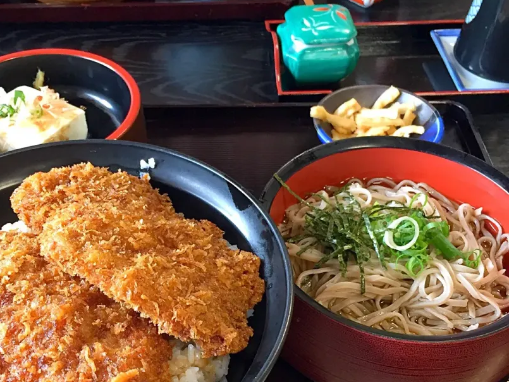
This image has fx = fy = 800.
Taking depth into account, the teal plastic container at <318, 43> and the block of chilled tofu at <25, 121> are 22 centimetres apart.
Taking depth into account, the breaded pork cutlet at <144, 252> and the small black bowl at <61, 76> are 19 centimetres apart.
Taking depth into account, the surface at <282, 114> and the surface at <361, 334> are 22 centimetres apart.
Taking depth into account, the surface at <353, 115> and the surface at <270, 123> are 6 centimetres apart.
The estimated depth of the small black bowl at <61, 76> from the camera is 53 centimetres.
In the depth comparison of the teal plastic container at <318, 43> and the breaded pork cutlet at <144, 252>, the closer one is the breaded pork cutlet.
